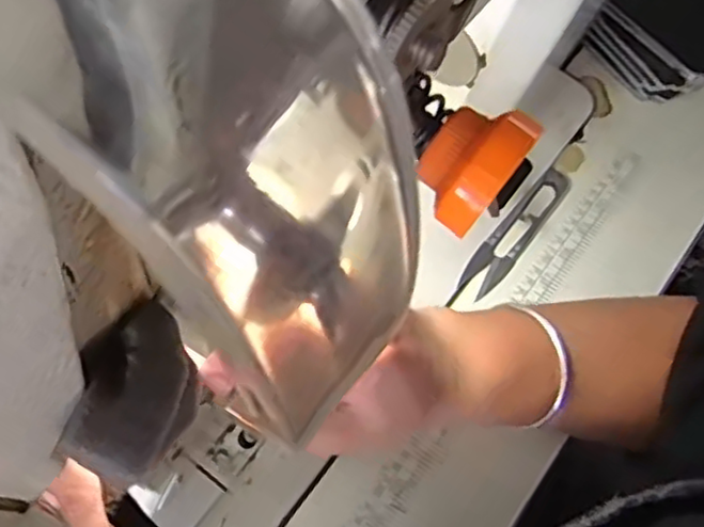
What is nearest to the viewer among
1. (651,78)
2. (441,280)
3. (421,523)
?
(421,523)

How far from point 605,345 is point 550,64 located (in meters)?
0.292

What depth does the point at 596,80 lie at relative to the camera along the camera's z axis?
583mm

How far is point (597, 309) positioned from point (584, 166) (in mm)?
183

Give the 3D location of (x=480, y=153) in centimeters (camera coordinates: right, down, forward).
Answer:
(2.1, -1.8, 11.9)

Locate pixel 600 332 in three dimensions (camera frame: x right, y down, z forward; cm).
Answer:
(12.7, 3.5, 37.7)

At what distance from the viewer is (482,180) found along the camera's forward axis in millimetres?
119

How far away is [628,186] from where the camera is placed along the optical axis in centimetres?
55.1

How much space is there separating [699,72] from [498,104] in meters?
0.208

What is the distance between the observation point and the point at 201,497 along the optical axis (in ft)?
1.415

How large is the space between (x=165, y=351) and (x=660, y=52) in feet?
1.719

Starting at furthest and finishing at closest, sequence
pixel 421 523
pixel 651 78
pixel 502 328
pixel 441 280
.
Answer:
1. pixel 651 78
2. pixel 441 280
3. pixel 421 523
4. pixel 502 328

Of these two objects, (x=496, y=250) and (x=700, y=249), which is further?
(x=700, y=249)

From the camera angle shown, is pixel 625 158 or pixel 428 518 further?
pixel 625 158

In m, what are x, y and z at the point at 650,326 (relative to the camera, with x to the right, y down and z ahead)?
(0.157, 0.034, 0.391)

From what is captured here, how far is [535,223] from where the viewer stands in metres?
0.525

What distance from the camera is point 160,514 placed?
417 mm

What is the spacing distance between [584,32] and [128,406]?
1.800 ft

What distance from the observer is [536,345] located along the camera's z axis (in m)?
0.362

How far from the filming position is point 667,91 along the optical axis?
1.819 feet

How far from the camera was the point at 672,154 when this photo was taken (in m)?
0.561

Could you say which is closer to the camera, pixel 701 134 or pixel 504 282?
pixel 504 282

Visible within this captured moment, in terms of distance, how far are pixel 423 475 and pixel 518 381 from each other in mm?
131
